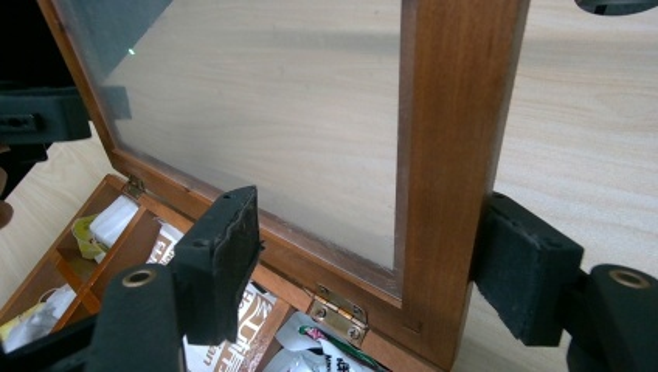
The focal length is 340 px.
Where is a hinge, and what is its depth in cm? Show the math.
Pixel: (334, 312)
Edge pixels: (313, 300), (365, 331)
Apparent span = √((365 - 313)² + (331 - 300)²) = 61 px
Real span ≈ 2.3 cm
Distance = focal length · real span / apparent span = 340 · 2.3 / 61 = 12.8 cm
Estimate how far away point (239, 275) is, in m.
0.08
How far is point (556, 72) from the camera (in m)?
0.19
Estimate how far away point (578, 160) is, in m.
0.17
